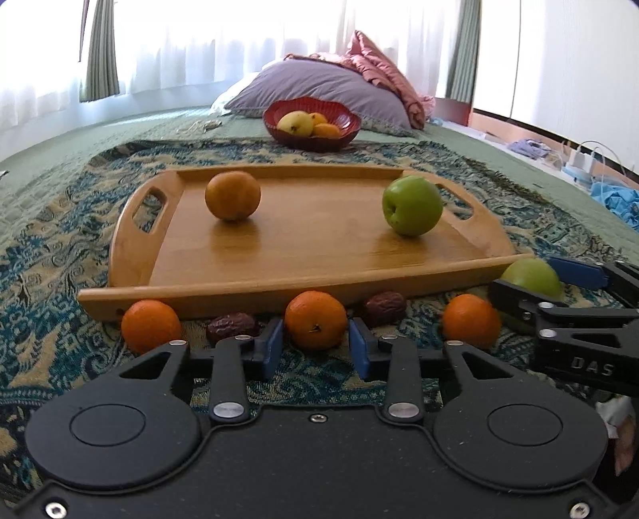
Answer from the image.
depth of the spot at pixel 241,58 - 137.7 cm.
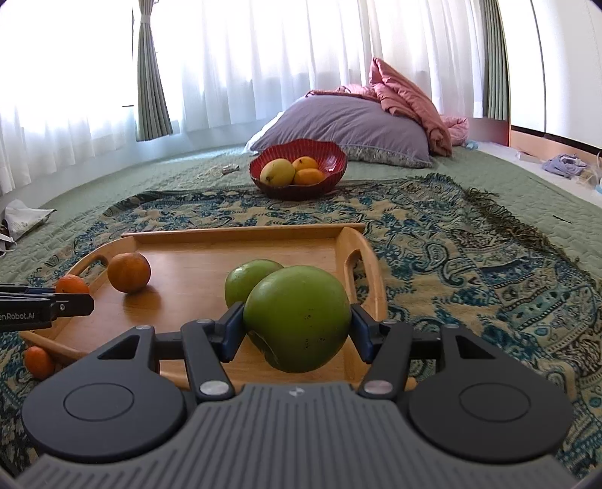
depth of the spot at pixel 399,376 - 6.1 cm.
